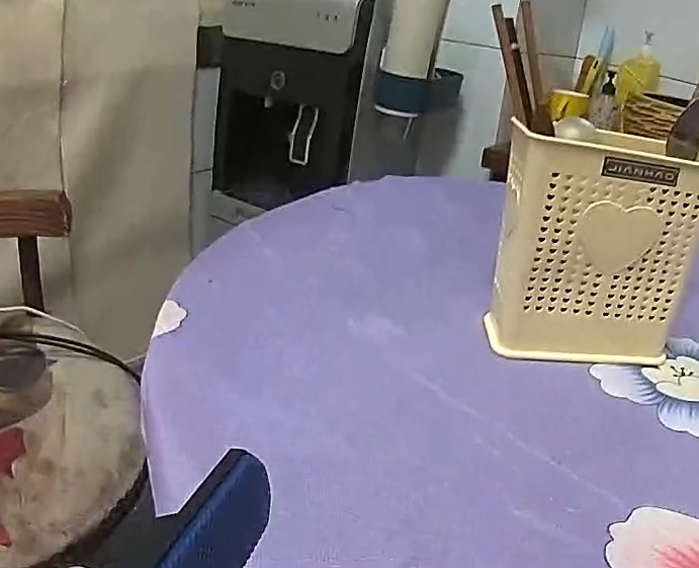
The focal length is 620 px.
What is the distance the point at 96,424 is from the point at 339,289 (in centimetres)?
23.8

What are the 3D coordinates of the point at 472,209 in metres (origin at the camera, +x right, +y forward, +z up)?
(0.139, 0.694, 0.085)

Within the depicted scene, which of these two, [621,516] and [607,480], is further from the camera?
[607,480]

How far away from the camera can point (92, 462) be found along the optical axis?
0.444 metres

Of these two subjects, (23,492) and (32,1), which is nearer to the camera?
(23,492)

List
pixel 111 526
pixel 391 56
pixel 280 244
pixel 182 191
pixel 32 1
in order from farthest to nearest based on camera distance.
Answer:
pixel 182 191 → pixel 391 56 → pixel 32 1 → pixel 280 244 → pixel 111 526

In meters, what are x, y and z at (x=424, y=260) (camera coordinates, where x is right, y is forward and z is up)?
(0.067, 0.554, 0.021)

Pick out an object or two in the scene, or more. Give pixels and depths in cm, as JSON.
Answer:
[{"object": "round table", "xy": [422, 502], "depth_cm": 28.7}, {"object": "cream perforated utensil holder", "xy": [604, 254], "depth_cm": 37.9}]

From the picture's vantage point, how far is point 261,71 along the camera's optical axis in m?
1.081

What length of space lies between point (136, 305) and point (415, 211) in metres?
0.737

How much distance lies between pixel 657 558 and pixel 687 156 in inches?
11.13

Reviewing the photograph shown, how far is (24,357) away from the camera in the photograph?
1.804 ft

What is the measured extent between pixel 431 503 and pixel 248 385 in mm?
137

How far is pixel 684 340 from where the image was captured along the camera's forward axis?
0.448 meters

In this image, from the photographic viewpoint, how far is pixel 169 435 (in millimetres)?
321

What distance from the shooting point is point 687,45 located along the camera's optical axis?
1.202 m

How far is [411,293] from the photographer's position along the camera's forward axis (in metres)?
0.495

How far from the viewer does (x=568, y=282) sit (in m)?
0.392
